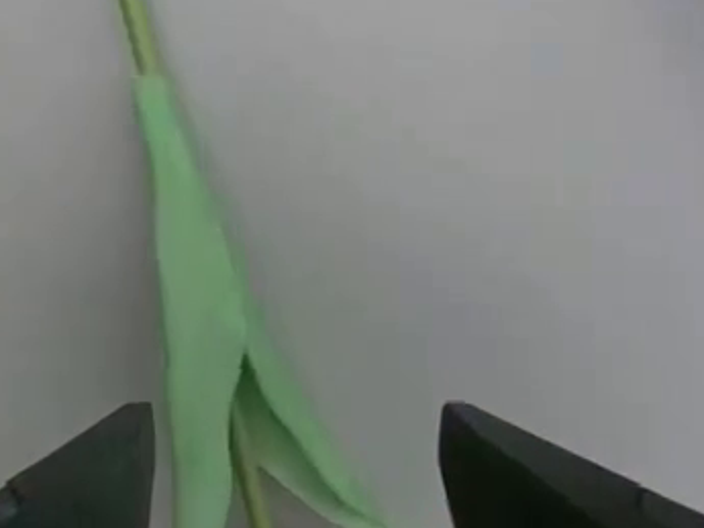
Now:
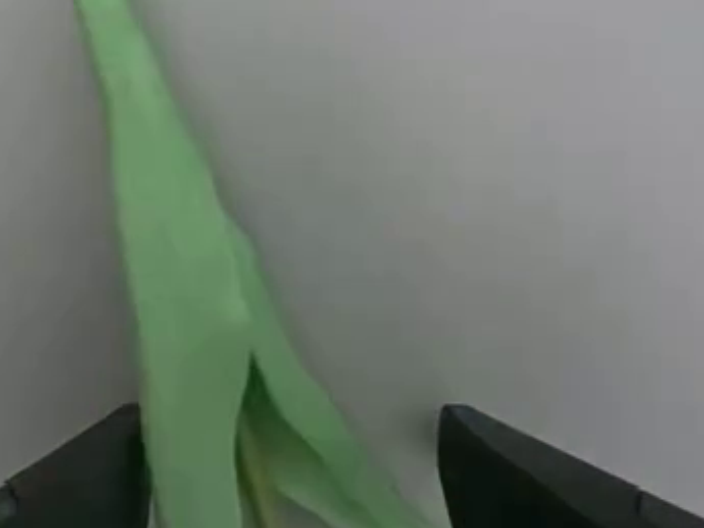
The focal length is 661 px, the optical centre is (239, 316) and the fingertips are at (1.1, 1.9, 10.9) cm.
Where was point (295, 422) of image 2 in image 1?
[280, 413]
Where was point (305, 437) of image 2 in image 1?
[287, 425]
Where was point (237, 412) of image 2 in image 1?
[230, 403]
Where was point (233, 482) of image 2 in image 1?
[227, 462]
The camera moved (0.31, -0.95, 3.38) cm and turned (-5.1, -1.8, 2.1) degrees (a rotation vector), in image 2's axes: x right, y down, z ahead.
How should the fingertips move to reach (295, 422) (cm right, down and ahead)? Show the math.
Same point in image 1: (280, 413)
Lens distortion: small
Without the rotation = (280, 413) rotated by (5.1, 1.8, -2.1) degrees = (303, 352)
Parallax in y = 352 - 422 = -70 px
Pixels from centre = 352 - 316 = 36 px
Depth = (focal length * move down - pixels from centre * move ahead) / parallax = (661 * (-0.95) - 36 * 3.38) / (-70) = (-627.95 - 121.68) / (-70) = -749.63 / (-70) = 10.7 cm
Right of the camera = (x - centre x) * depth / focal length = (295 - 239) * 10.7 / 661 = 0.9 cm
Down from the camera = (y - centre y) * depth / focal length = (422 - 316) * 10.7 / 661 = 1.7 cm
Offset = (right, down, depth) - fingertips = (0.9, 1.7, 10.7) - (1.1, 1.9, 10.9) = (-0.2, -0.2, -0.2) cm
Would the fingertips close on that exact spot? yes
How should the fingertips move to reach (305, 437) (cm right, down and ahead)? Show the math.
Same point in image 1: (287, 425)
Lens distortion: small
Without the rotation = (287, 425) rotated by (5.1, 1.8, -2.1) degrees = (310, 363)
Parallax in y = 363 - 437 = -74 px
Pixels from centre = 363 - 316 = 47 px
Depth = (focal length * move down - pixels from centre * move ahead) / parallax = (661 * (-0.95) - 47 * 3.38) / (-74) = (-627.95 - 158.86) / (-74) = -786.81 / (-74) = 10.6 cm
Right of the camera = (x - centre x) * depth / focal length = (305 - 239) * 10.6 / 661 = 1.1 cm
Down from the camera = (y - centre y) * depth / focal length = (437 - 316) * 10.6 / 661 = 1.9 cm
Offset = (right, down, depth) - fingertips = (1.1, 1.9, 10.6) - (1.1, 1.9, 10.9) = (0.0, 0.0, -0.3) cm
Would the fingertips close on that exact spot? yes
